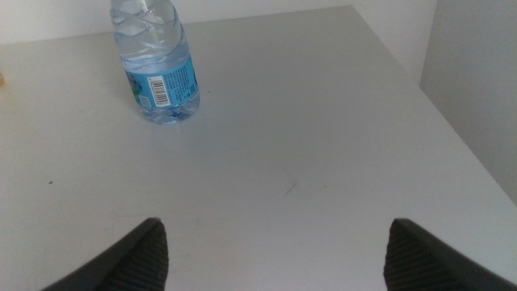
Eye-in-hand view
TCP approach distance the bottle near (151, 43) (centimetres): 24.2
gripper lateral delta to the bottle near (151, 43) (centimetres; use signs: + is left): 10.4
